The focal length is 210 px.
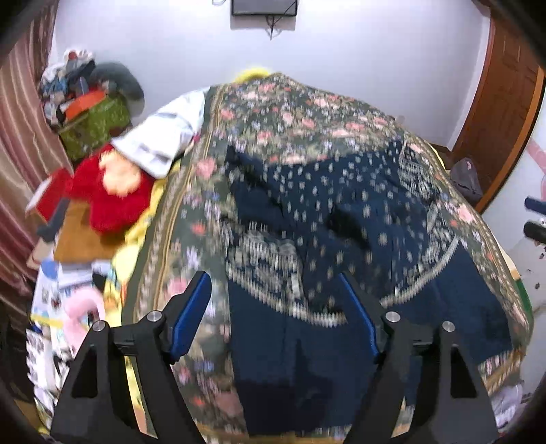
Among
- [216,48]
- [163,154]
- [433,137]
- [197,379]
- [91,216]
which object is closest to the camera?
[197,379]

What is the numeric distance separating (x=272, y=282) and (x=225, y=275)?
0.218 ft

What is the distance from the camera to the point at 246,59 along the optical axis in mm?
1116

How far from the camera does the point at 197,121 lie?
581 millimetres

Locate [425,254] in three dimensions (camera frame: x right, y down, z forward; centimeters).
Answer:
(25.3, 5.7, 27.6)

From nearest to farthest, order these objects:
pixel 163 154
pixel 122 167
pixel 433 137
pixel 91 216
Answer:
1. pixel 91 216
2. pixel 122 167
3. pixel 163 154
4. pixel 433 137

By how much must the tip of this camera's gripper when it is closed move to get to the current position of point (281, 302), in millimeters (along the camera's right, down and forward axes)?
(13, 76, 139)

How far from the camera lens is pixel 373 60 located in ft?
3.607

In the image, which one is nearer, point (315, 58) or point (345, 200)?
point (345, 200)

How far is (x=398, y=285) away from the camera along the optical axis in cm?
24.9

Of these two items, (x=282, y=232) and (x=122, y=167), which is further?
(x=122, y=167)

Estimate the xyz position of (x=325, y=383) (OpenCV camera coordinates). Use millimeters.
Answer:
(64, 199, 194)

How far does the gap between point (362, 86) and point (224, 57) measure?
1.063 m

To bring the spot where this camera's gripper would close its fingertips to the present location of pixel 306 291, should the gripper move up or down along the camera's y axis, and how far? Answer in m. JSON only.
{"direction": "down", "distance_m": 0.065}

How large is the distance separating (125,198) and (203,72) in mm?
1254

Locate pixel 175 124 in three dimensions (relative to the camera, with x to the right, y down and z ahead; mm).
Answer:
(-296, -296, 545)

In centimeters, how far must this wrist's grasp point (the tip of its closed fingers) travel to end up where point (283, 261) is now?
18.3

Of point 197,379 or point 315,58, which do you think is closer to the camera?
point 197,379

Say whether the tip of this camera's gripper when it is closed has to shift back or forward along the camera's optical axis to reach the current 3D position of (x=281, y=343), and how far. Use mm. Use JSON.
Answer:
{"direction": "forward", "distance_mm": 101}

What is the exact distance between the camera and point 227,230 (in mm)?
322

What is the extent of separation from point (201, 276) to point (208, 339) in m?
0.173

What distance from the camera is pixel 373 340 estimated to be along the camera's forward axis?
2.49 inches

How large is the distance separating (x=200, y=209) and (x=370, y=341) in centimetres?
31.7

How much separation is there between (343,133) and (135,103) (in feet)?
5.218

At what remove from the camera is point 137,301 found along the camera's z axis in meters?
0.220

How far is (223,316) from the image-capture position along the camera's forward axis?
0.242 m

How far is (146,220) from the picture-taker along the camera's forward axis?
1.105 feet
